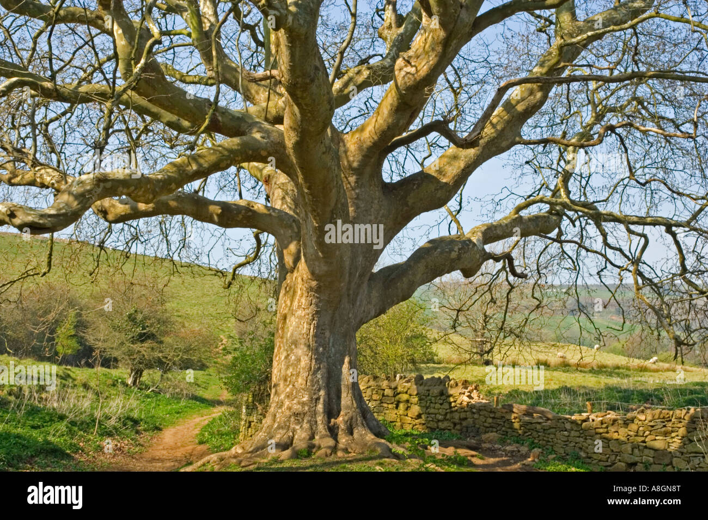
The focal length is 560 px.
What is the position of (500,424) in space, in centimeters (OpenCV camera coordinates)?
(316, 356, 1201)

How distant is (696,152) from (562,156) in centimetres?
249

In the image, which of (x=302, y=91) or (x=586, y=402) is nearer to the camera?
(x=302, y=91)

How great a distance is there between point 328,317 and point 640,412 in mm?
6545

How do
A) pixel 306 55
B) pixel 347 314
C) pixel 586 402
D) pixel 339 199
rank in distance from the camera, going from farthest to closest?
pixel 586 402, pixel 347 314, pixel 339 199, pixel 306 55

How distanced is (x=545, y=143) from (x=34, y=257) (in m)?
8.07

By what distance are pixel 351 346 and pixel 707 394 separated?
422 inches

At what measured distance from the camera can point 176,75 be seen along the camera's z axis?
396 inches

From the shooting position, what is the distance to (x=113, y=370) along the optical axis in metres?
21.1

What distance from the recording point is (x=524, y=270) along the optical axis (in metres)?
11.1

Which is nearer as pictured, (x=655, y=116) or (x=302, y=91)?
(x=302, y=91)

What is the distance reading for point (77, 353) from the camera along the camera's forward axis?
22391 mm

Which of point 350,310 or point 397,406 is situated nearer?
point 350,310

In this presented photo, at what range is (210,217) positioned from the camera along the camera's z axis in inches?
304

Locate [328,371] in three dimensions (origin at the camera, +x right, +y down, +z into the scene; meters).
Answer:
(-0.36, 1.59, 7.93)

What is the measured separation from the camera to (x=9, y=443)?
27.8 ft

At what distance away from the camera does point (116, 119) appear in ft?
22.0

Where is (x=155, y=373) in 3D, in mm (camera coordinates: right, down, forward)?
(-7369, 4215, 20656)

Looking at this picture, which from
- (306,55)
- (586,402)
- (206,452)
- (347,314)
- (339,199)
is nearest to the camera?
(306,55)

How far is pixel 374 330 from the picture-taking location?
1786 centimetres

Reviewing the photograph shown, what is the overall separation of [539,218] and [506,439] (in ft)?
15.4

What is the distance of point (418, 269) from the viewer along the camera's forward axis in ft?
29.3
